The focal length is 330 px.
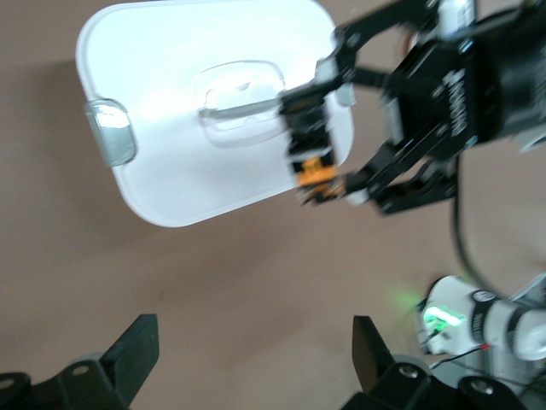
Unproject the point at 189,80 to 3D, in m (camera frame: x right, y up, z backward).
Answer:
(-0.095, 0.141, -0.364)

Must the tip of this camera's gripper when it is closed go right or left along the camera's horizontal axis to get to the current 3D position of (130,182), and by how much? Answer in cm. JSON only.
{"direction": "left", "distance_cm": 14.2}

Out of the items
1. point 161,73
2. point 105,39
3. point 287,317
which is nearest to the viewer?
point 105,39

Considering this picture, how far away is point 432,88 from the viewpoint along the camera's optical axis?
19.5cm

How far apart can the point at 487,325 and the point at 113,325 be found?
2.487 ft

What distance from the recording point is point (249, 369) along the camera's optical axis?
2.064ft

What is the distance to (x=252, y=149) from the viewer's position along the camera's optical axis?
0.413 meters

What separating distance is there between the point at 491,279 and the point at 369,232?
0.570 meters

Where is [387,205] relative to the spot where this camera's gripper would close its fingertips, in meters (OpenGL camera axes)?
(0.091, 0.065, -0.074)

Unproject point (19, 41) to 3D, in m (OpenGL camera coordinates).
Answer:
(-0.318, 0.207, -0.407)

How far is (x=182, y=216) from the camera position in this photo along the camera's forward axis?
0.379 metres

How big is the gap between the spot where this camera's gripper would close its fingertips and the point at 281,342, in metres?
0.537

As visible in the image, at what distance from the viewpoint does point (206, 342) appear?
57.8 centimetres

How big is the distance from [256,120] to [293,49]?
106 mm

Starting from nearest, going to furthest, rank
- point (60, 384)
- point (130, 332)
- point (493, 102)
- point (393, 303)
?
point (60, 384)
point (130, 332)
point (493, 102)
point (393, 303)

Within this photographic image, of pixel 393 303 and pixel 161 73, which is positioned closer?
pixel 161 73

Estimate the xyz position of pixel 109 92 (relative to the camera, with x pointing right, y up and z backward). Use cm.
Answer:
(-16.5, 11.5, -32.6)

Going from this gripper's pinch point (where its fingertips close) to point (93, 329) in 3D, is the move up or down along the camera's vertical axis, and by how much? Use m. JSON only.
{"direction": "down", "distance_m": 0.117}

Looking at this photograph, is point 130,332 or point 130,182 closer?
point 130,332

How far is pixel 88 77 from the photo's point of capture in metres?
0.319

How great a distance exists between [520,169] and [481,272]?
13.88 inches

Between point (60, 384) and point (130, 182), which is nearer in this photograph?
point (60, 384)

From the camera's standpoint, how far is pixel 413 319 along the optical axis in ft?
2.818

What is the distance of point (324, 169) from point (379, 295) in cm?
63.4

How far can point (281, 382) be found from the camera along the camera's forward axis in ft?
2.200

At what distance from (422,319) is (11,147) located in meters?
0.935

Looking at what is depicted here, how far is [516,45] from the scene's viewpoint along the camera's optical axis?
17.7 centimetres
